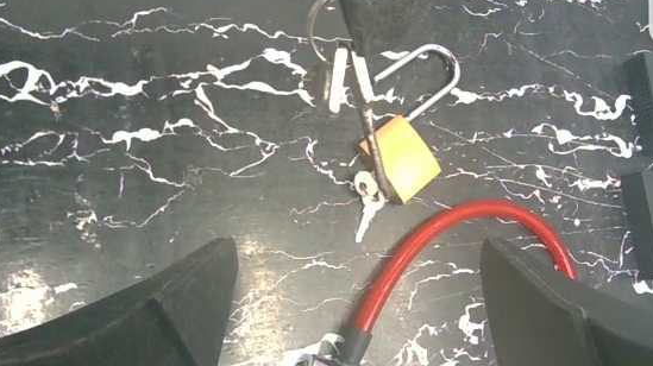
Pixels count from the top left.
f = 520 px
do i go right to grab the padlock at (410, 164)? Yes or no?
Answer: yes
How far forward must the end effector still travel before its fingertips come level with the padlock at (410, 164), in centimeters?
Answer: ~18.1 centimeters
